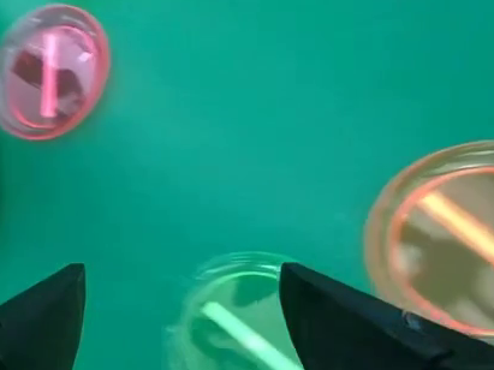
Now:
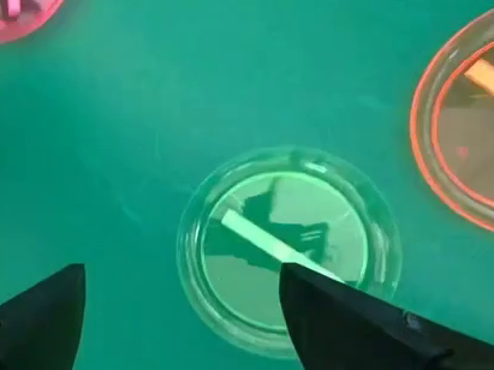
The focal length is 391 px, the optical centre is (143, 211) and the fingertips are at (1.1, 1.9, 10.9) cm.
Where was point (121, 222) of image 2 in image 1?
[122, 301]
